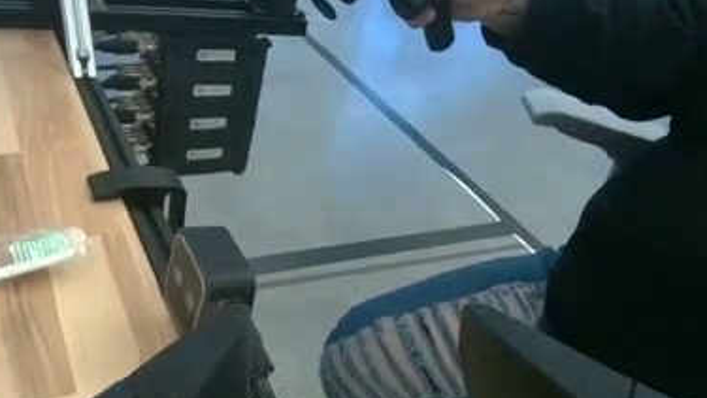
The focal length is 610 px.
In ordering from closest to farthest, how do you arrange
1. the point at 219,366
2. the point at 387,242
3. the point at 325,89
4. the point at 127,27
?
the point at 219,366, the point at 127,27, the point at 387,242, the point at 325,89

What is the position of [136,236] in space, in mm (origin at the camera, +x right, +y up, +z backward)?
(-132, -23, -362)

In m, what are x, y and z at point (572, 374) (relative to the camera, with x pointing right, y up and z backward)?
(0.028, -0.022, -0.079)

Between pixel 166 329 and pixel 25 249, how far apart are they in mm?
94

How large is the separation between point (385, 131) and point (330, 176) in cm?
51.8

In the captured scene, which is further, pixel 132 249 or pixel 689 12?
pixel 689 12

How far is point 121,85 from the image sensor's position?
0.66m

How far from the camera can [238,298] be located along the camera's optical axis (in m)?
0.28

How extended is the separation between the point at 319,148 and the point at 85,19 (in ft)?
5.85

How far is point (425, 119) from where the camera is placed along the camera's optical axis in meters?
2.78

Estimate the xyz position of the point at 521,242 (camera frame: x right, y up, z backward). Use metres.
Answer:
(0.557, -0.148, -2.088)

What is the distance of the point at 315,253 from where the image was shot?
1.76 m

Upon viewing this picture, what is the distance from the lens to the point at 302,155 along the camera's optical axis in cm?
223.3

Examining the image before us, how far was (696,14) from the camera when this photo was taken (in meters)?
0.51

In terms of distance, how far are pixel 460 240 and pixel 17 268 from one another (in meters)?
1.78

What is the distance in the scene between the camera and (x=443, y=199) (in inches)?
87.31

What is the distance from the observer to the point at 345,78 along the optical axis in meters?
2.97

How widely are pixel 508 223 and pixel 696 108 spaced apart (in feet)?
5.55

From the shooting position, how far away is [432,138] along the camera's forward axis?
8.661 feet

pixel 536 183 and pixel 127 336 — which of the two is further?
pixel 536 183

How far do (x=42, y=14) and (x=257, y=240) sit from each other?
1209 millimetres

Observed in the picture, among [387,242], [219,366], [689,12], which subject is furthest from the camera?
[387,242]

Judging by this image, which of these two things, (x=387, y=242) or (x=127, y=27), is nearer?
(x=127, y=27)
